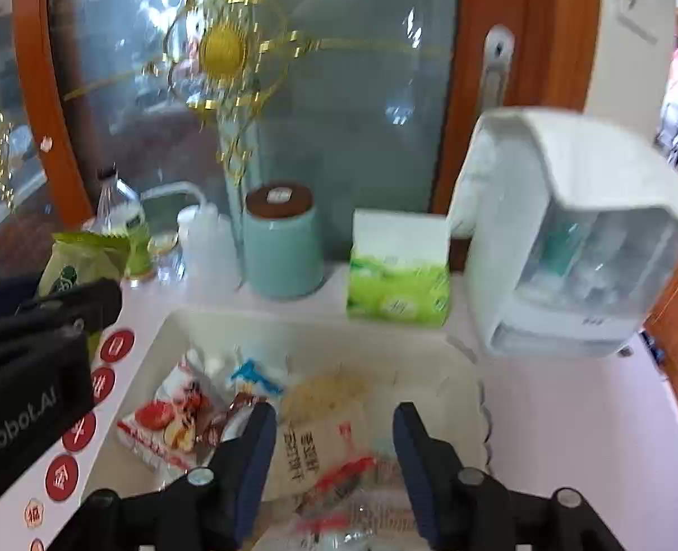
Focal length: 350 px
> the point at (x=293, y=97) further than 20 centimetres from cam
Yes.
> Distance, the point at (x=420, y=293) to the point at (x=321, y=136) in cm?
Close to 25.2 centimetres.
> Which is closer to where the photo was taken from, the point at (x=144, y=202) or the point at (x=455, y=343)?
The point at (x=455, y=343) is nearer the lens.
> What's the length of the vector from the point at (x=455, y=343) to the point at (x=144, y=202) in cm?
About 52.4 centimetres apart.
